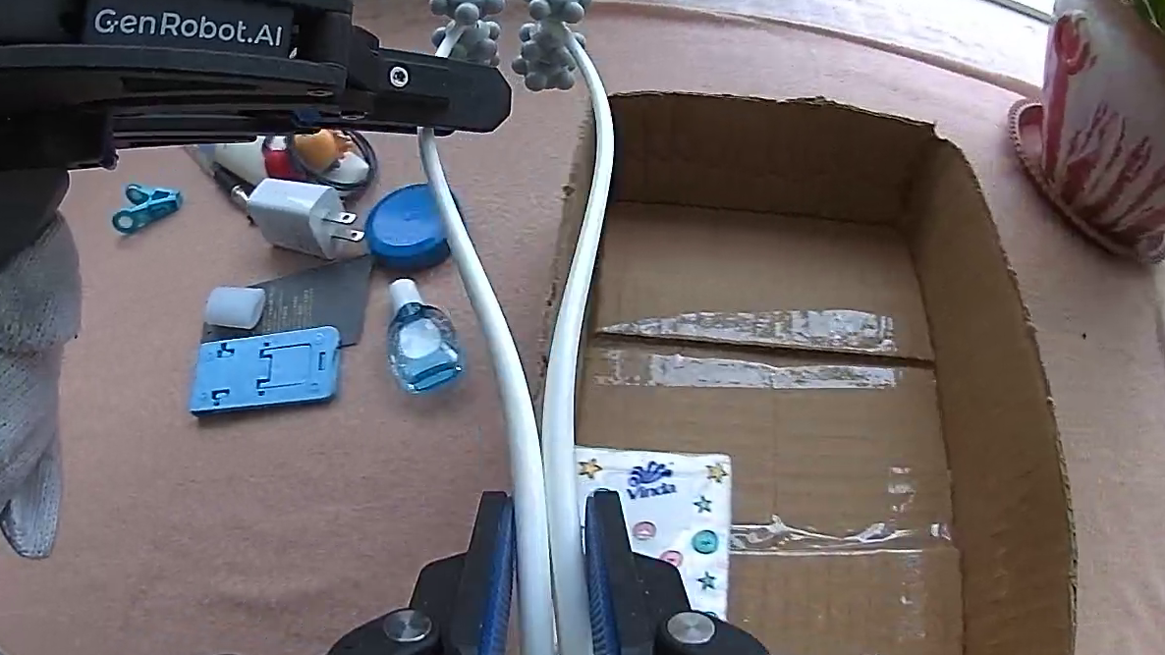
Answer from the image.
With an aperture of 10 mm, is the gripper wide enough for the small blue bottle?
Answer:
No.
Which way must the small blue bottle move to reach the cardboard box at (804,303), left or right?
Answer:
Right.
